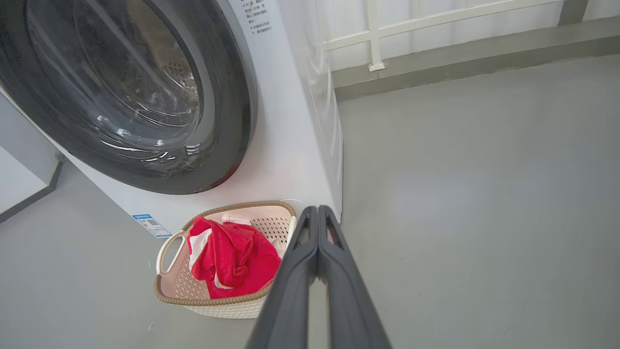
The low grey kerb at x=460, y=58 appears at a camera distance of 96.7 cm.
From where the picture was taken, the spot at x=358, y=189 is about 66.8 cm away.
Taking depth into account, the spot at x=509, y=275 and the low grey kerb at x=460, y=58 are 90.6 cm apart.
